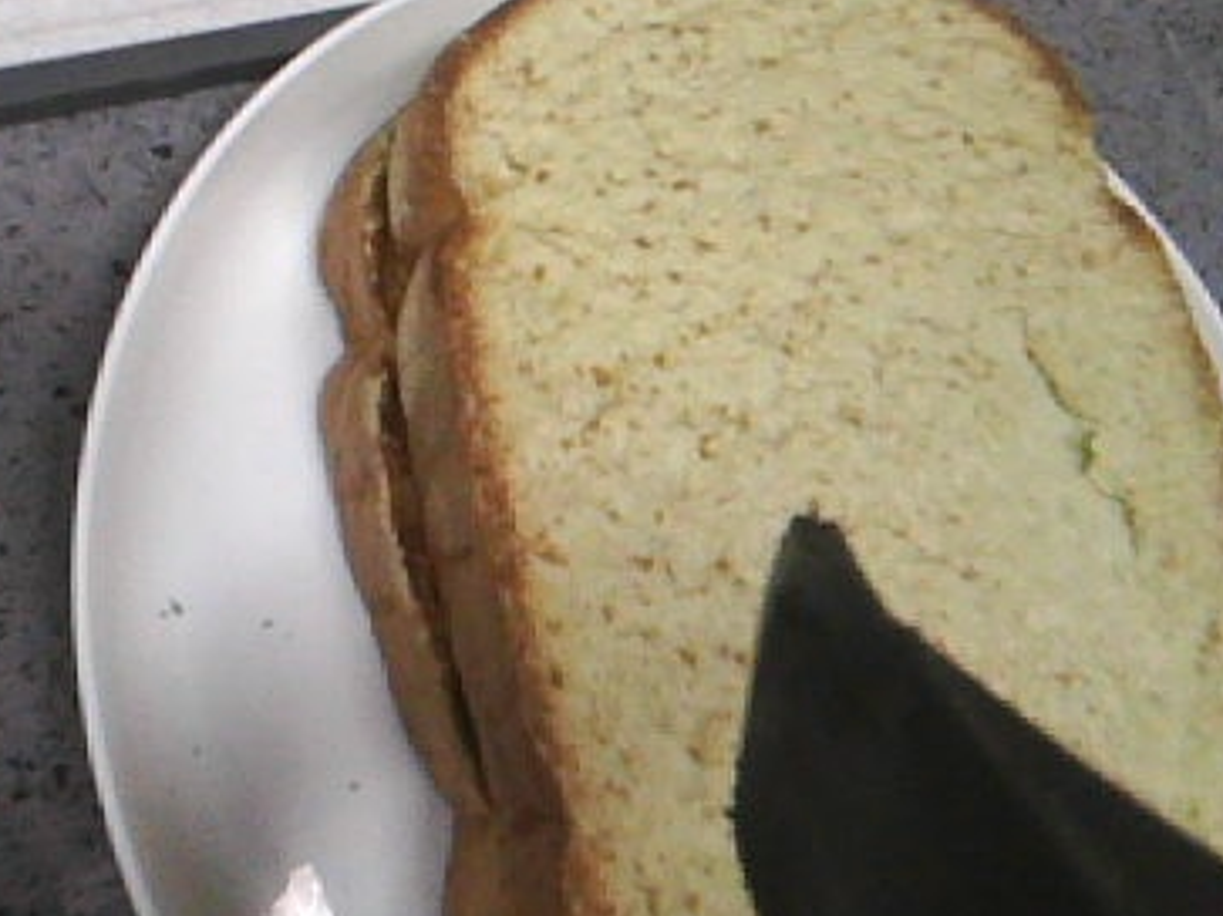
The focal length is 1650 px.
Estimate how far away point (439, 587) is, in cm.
19.9
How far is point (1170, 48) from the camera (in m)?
0.305
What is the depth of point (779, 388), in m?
0.205
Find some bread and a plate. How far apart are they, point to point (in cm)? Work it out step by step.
Bread: pixel (736, 240), depth ≈ 21.0 cm
Plate: pixel (281, 823), depth ≈ 19.9 cm
Gap across the image ≈ 9.1 cm
Depth gap = 21.0 − 19.9 = 1.1 cm
Straight-line distance = √(gap across the image² + depth gap²) = √(9.1² + 1.1²) = 9.2 cm
